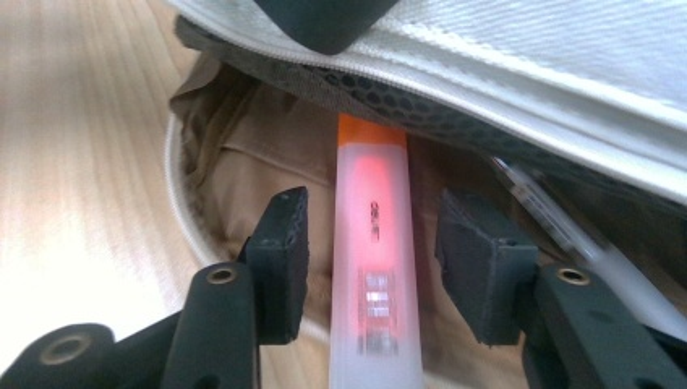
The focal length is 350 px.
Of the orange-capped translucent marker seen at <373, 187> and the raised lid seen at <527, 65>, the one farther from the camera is the orange-capped translucent marker.
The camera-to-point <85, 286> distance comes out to 12.9 cm.
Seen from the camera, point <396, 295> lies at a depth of 8.6 cm.
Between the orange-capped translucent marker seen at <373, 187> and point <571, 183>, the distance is 7.3 cm.
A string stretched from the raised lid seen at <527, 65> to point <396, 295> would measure 5.7 cm.
